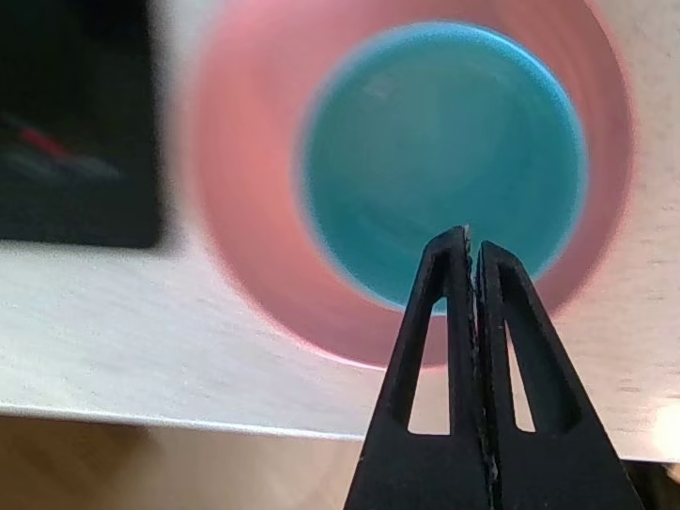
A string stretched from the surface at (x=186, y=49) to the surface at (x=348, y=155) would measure 3.6 inches.
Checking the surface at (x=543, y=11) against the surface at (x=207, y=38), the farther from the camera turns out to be the surface at (x=207, y=38).
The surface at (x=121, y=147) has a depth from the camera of 12.2 inches.
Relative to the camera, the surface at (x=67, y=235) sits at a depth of 12.8 inches.
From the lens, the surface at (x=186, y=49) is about 11.5 inches away.
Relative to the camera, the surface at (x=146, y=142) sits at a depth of 12.1 inches.
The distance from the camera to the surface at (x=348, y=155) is 10.8 inches.
